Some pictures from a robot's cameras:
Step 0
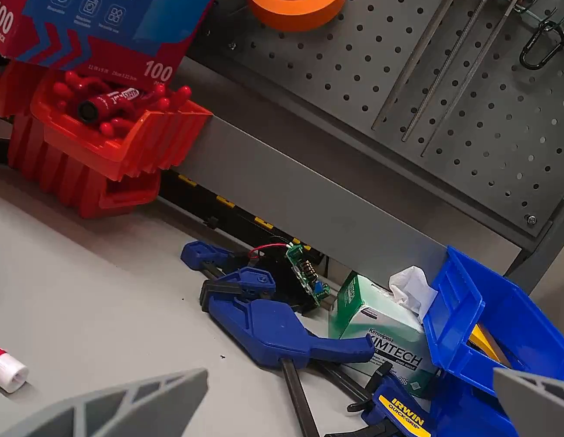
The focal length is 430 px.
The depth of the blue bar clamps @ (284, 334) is 384 mm.
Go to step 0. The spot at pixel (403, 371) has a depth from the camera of 434 mm.
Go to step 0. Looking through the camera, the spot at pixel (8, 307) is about 304 mm away.
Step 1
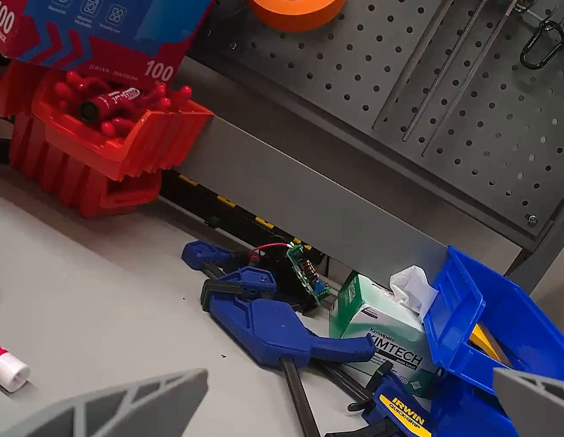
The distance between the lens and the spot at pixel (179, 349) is 351 mm.
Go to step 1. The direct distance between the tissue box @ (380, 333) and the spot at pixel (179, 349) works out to 205 mm.
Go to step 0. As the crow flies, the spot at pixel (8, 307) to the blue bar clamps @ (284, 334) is 219 mm.
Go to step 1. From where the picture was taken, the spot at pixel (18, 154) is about 500 mm away.
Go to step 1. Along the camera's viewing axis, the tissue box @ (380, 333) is 431 mm out.
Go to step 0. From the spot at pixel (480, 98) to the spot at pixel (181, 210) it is 439 mm.
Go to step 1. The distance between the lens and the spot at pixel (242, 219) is 632 mm.
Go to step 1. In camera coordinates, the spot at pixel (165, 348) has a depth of 344 mm.
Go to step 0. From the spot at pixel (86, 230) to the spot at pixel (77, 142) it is 119 mm.
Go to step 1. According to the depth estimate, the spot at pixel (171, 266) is 478 mm from the camera.
